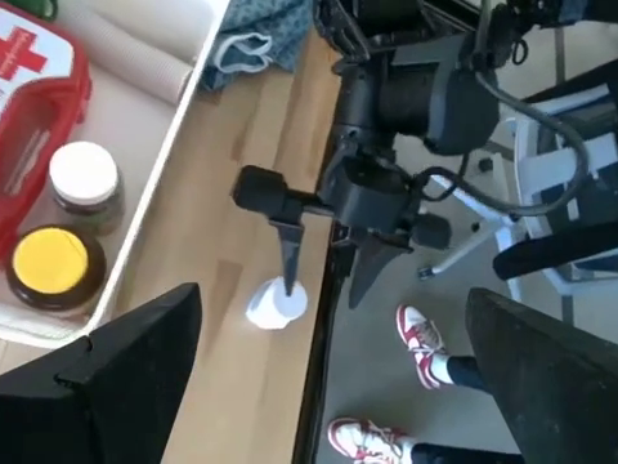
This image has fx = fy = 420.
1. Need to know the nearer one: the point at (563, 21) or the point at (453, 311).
point at (563, 21)
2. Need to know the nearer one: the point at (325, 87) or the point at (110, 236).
point at (110, 236)
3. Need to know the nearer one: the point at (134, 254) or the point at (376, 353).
point at (134, 254)
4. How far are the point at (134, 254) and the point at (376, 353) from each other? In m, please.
1.155
